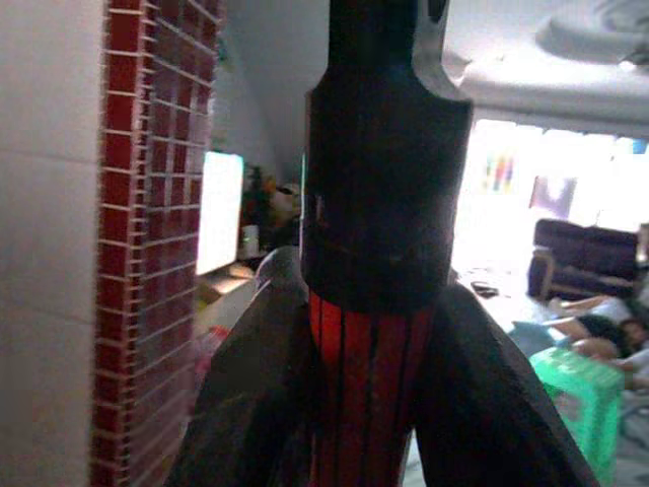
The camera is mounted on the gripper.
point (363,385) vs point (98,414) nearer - point (363,385)
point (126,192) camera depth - 535 millimeters
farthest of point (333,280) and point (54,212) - point (54,212)
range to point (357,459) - 73 millimeters
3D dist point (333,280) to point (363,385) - 18 millimeters
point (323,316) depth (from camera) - 63 millimeters
